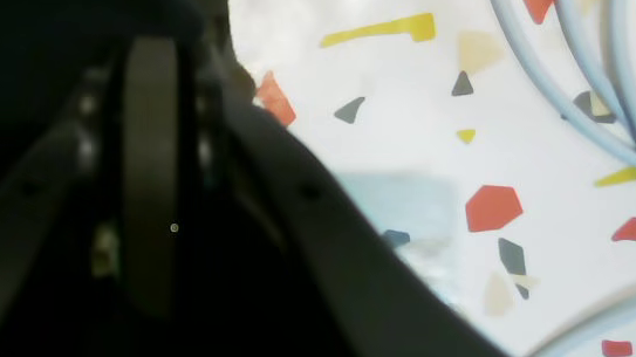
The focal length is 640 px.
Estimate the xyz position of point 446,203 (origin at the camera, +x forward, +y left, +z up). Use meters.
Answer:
(0.185, -0.033, -0.006)

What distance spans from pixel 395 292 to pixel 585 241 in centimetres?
13.1

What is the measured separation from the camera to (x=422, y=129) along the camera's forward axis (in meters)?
0.18

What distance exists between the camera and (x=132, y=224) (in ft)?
0.31

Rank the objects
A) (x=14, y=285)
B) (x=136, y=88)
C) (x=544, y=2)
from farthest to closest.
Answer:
1. (x=544, y=2)
2. (x=136, y=88)
3. (x=14, y=285)

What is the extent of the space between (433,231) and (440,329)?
11.9 cm

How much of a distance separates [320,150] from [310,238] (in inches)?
4.14

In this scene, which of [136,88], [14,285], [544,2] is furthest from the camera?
[544,2]

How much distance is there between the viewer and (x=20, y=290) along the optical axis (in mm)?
63

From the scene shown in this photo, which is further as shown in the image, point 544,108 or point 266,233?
point 544,108

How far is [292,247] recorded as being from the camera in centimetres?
7.7

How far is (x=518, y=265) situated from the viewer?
7.42 inches

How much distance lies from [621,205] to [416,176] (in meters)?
0.05

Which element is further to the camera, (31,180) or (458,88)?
(458,88)

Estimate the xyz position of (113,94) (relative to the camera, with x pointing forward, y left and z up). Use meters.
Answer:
(0.104, 0.034, 0.014)

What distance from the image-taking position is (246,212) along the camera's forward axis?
8.6cm

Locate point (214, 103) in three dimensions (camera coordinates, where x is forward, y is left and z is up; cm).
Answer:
(10.2, 1.7, 1.2)

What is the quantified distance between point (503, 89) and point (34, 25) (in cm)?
12.4

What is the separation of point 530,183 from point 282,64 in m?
0.07

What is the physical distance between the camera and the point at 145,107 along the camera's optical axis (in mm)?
97

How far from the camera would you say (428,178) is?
7.24 inches

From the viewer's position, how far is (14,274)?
0.07 metres
